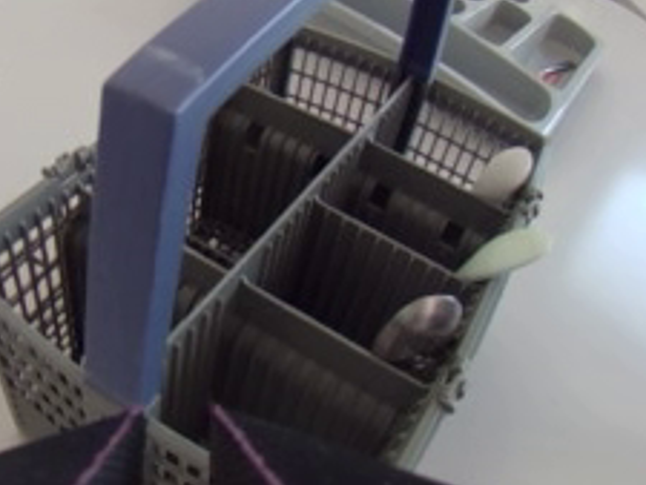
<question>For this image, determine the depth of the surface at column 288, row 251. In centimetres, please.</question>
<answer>In camera coordinates, the surface at column 288, row 251 has a depth of 23.2cm.</answer>
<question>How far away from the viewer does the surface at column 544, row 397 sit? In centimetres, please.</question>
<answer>Along the camera's viewing axis, the surface at column 544, row 397 is 34.2cm out.</answer>
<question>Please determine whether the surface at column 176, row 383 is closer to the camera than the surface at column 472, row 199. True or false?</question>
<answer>true</answer>
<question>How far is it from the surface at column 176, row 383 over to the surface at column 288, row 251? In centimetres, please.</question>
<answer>The segment joining the surface at column 176, row 383 and the surface at column 288, row 251 has a length of 6.4cm.</answer>
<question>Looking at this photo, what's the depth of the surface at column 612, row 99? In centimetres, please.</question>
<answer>The scene depth at the surface at column 612, row 99 is 62.6cm.</answer>
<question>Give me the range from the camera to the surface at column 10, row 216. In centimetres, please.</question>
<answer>The estimated depth of the surface at column 10, row 216 from the camera is 19.5cm.</answer>
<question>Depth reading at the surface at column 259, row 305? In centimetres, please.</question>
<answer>From where the picture was taken, the surface at column 259, row 305 is about 20.4cm away.</answer>
